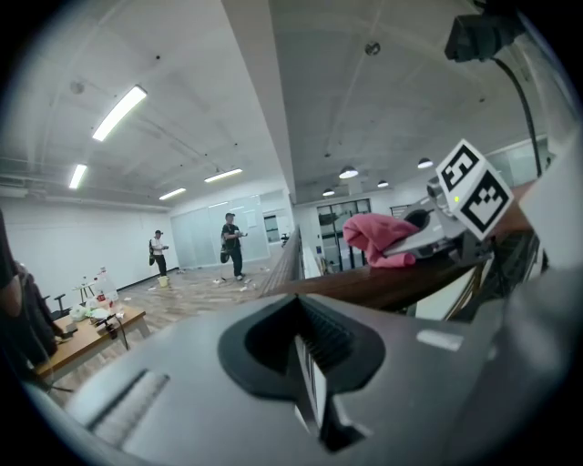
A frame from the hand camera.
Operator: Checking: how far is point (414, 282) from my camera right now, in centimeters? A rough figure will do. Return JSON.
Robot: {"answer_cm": 14}
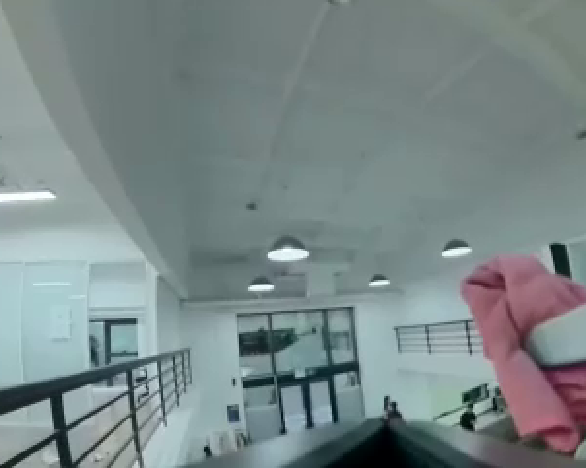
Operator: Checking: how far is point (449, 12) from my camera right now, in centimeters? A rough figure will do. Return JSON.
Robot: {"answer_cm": 193}
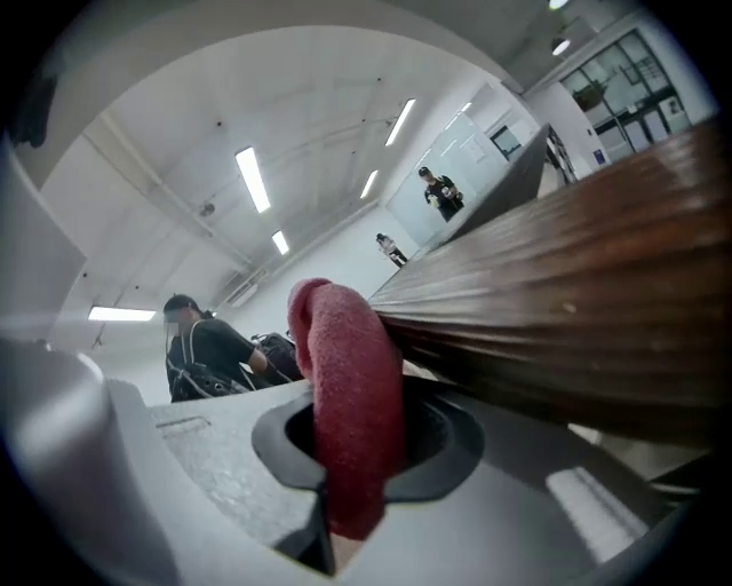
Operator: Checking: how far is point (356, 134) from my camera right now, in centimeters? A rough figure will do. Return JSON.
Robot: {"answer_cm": 322}
